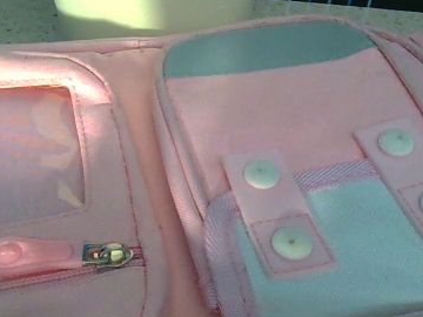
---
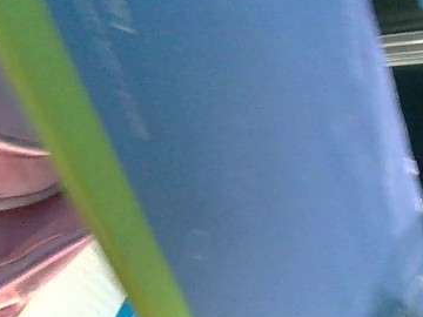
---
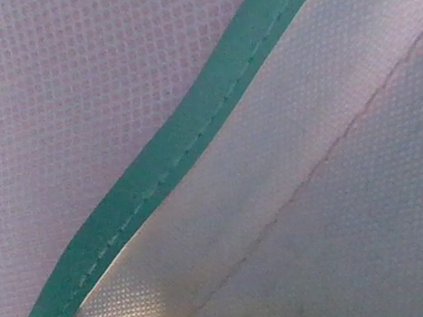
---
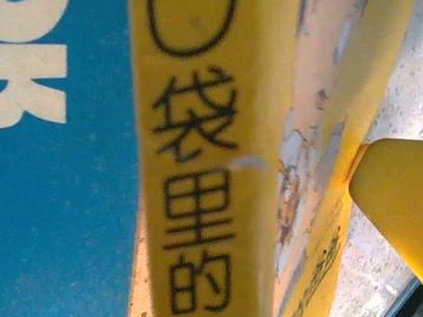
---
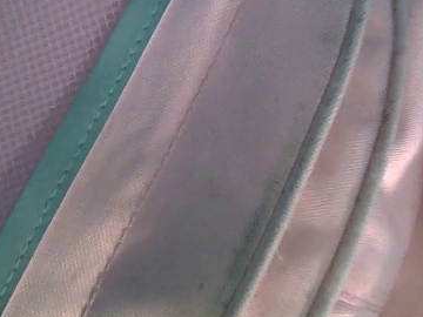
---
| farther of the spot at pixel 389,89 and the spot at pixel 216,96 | the spot at pixel 389,89 |
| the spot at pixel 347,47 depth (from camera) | 5 in |
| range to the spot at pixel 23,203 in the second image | 8 in |
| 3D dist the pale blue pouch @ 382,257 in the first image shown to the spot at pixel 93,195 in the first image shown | 4 in |
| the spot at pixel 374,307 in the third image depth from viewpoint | 3 in |
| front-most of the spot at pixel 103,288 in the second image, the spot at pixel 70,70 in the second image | the spot at pixel 70,70 in the second image |
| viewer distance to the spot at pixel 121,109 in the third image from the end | 3 in |
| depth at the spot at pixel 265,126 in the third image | 3 in |
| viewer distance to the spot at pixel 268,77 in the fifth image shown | 5 in |
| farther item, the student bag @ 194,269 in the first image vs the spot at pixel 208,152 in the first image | the spot at pixel 208,152 in the first image |
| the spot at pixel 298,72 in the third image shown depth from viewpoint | 3 in |
